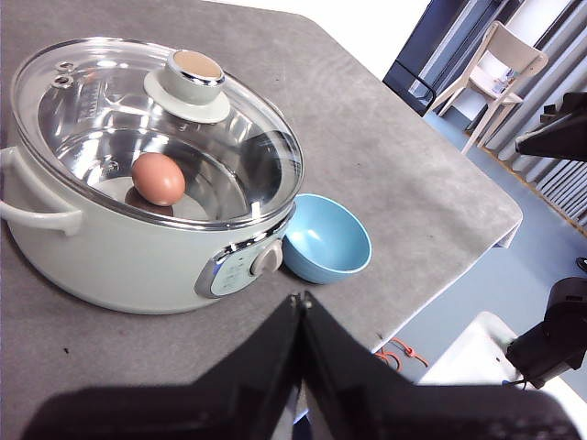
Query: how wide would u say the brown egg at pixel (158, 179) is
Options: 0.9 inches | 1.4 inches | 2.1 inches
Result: 2.1 inches
